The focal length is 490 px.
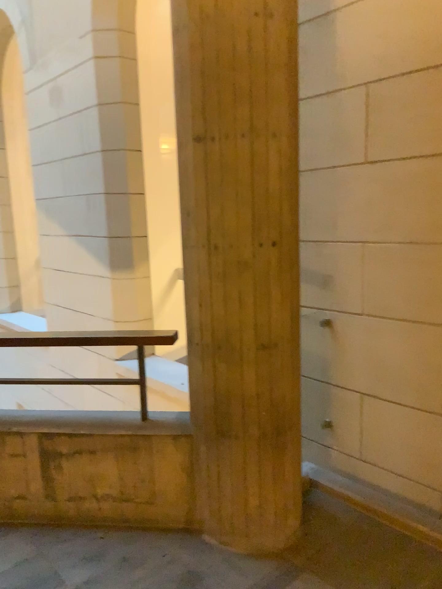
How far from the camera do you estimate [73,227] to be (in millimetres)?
4965

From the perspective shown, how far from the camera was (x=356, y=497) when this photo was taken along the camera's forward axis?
2451 millimetres

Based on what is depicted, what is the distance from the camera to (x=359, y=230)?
8.32ft

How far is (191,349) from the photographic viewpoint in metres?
2.14

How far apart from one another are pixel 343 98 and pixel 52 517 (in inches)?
101

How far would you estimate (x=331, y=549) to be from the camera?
2146 mm

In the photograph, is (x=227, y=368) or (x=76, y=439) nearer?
(x=227, y=368)

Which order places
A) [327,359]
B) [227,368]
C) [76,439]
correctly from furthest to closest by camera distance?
[327,359]
[76,439]
[227,368]

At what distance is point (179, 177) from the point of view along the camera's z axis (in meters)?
2.09

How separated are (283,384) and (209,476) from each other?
0.54m

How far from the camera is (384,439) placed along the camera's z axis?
8.46 feet

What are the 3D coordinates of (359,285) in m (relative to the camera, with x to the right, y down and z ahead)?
(0.73, -0.01, 2.58)

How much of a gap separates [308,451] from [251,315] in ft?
4.40

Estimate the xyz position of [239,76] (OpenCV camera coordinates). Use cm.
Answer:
(7, -81, 186)

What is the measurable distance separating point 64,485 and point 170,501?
21.0 inches

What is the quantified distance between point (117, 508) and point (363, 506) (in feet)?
3.96

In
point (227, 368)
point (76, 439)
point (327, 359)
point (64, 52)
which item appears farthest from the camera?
point (64, 52)

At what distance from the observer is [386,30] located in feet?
7.48

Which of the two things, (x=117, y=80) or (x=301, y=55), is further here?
(x=117, y=80)

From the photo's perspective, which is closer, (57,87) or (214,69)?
(214,69)

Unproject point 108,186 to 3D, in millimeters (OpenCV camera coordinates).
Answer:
(-1015, -923, 4434)

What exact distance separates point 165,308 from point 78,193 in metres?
1.44

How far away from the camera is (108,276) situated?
4598 mm
